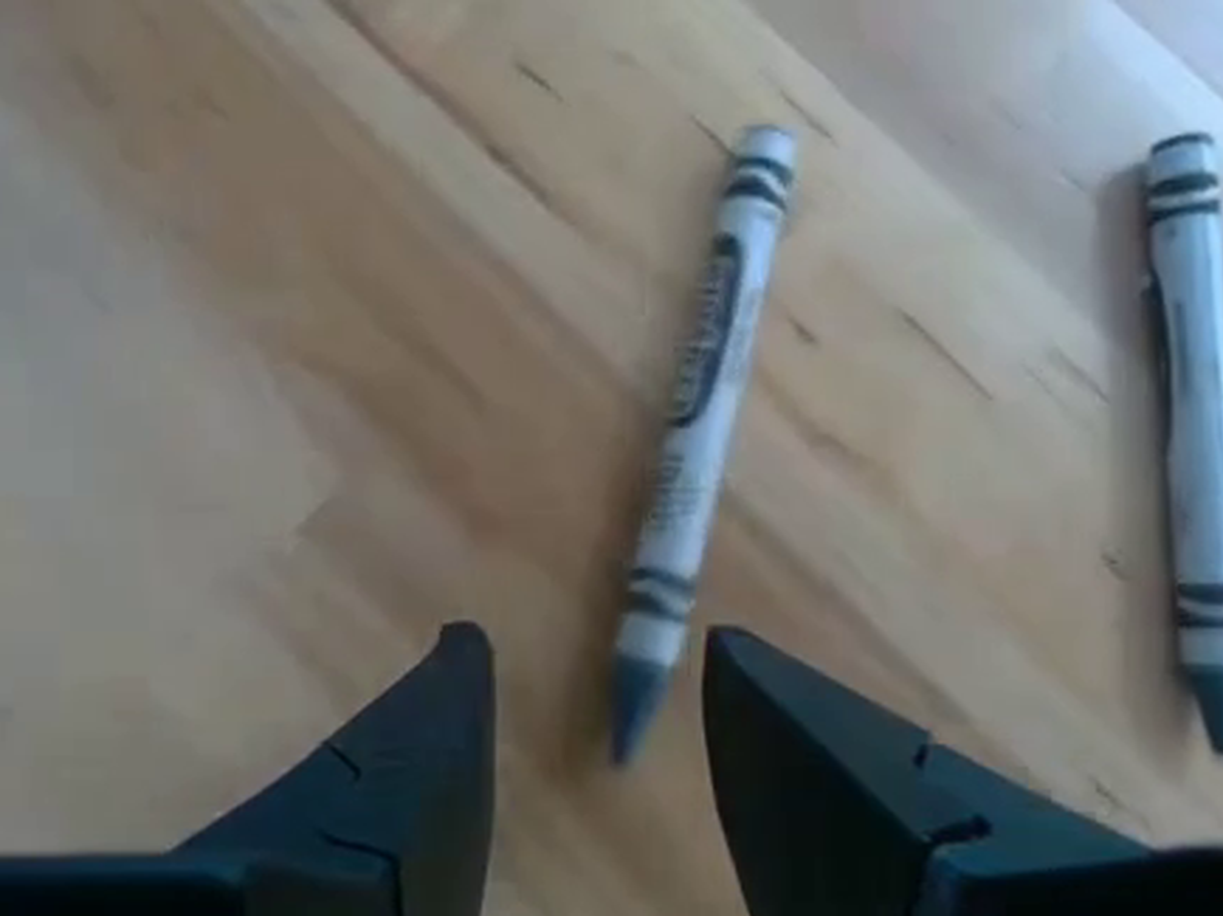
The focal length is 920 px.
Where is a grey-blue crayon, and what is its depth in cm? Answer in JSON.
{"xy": [756, 187], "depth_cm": 12.9}
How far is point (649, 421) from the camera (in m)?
0.13
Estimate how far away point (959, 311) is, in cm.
13.7
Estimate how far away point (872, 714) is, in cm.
8.2
